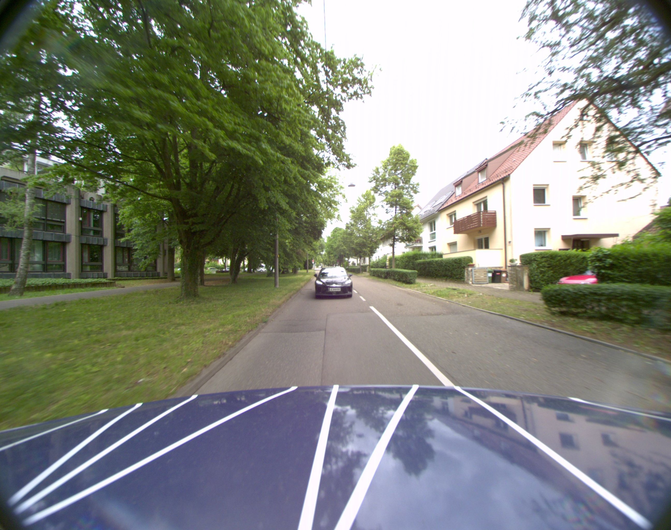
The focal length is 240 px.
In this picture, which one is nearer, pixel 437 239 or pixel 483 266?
pixel 483 266

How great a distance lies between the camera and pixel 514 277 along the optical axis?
11694 mm

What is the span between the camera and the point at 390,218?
2046cm

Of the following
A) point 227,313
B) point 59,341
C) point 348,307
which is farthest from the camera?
point 348,307

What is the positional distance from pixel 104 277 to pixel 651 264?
110 feet

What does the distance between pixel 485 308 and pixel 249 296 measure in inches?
432

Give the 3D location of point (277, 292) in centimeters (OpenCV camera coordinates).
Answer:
(-341, 145, 1362)

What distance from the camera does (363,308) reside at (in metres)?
9.05

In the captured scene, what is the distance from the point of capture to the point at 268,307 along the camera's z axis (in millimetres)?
8998

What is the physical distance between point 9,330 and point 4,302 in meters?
7.73

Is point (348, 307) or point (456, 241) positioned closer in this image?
point (348, 307)

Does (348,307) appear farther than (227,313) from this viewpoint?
Yes

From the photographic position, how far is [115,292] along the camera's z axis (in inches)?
556

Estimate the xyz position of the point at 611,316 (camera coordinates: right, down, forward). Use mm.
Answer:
(5842, 1030, 5003)

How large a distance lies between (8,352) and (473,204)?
23906 mm

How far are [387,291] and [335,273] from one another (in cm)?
332

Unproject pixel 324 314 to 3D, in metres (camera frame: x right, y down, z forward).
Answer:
(-0.42, 1.61, 8.08)

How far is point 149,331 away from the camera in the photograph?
6.04 meters

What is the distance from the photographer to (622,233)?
15672mm

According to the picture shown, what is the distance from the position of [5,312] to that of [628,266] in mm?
21252

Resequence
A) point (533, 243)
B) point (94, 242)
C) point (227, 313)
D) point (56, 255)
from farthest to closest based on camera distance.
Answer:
point (94, 242) → point (56, 255) → point (533, 243) → point (227, 313)

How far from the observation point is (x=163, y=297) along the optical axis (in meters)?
12.8

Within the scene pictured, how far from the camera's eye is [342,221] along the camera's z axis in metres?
39.0
